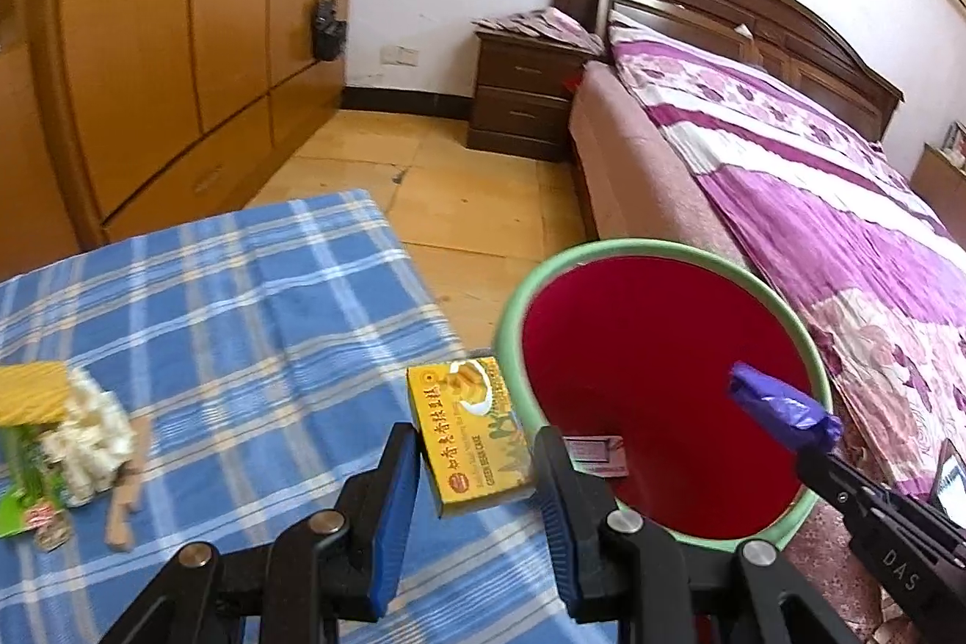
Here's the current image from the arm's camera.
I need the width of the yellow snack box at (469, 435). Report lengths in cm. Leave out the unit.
2.5

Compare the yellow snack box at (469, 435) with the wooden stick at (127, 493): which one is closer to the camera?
yellow snack box

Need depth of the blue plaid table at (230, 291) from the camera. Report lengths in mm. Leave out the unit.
287

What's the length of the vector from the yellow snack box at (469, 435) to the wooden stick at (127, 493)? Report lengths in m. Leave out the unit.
0.192

